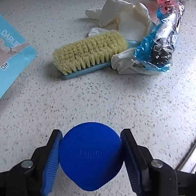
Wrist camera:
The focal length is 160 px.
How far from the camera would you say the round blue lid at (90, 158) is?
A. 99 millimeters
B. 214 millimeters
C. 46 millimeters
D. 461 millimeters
A. 99 millimeters
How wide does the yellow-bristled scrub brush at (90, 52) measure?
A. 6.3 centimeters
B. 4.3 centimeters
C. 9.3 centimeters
B. 4.3 centimeters
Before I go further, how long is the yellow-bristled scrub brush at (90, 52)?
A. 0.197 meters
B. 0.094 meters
B. 0.094 meters
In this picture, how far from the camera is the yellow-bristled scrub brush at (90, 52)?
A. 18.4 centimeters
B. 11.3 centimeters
A. 18.4 centimeters
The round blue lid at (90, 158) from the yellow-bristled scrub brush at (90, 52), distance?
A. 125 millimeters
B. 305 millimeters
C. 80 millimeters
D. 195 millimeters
A. 125 millimeters
